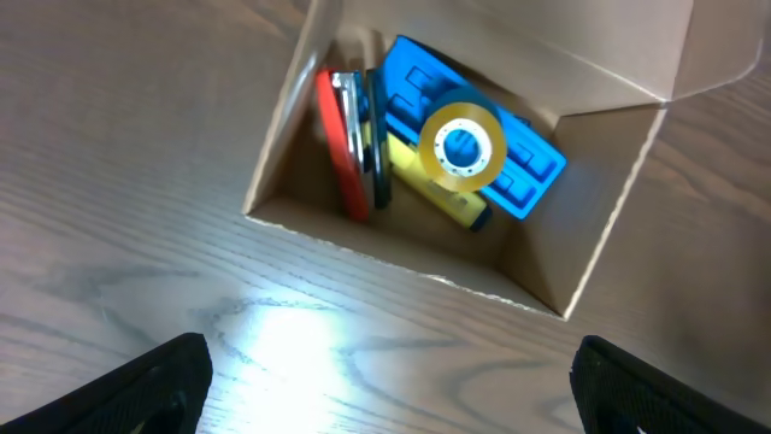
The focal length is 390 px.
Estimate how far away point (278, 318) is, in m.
0.306
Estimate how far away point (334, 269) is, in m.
0.304
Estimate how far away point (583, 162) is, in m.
0.255
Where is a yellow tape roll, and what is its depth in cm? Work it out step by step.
Pixel: (461, 116)
Edges: (418, 147), (506, 147)
Apparent size = 506 - 418 = 88 px
True size ≈ 5.4 cm
Distance from the camera = focal length × true size / apparent size = 390 × 5.4 / 88 = 23.9 cm
